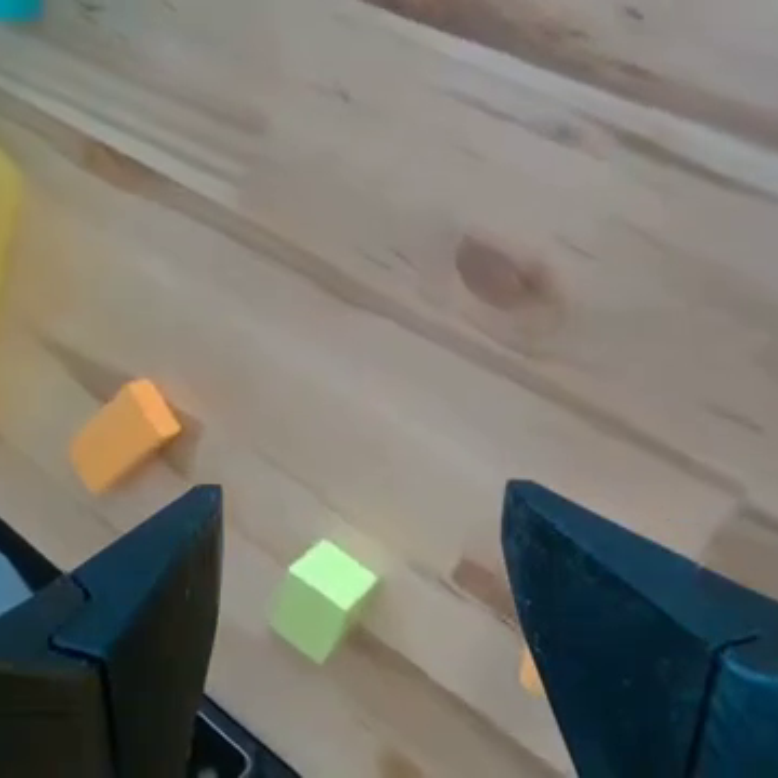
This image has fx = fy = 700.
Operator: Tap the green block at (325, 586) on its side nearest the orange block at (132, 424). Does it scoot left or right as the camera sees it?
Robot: Right.
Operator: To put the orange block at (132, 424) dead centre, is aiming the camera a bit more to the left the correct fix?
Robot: Yes.
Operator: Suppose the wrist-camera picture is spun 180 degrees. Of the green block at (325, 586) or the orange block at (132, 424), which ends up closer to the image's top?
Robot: The green block.
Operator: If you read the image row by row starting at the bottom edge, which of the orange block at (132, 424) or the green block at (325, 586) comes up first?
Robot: The green block.
